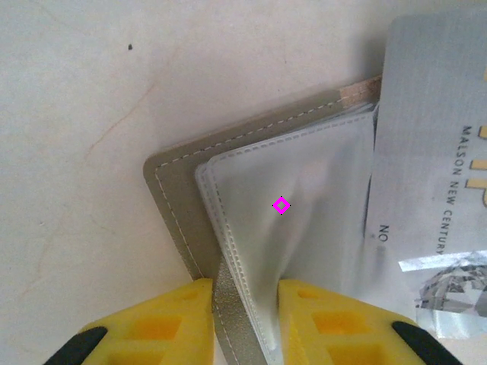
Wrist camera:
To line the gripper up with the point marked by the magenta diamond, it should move 0.9 centimeters to the right and 3.0 centimeters up.
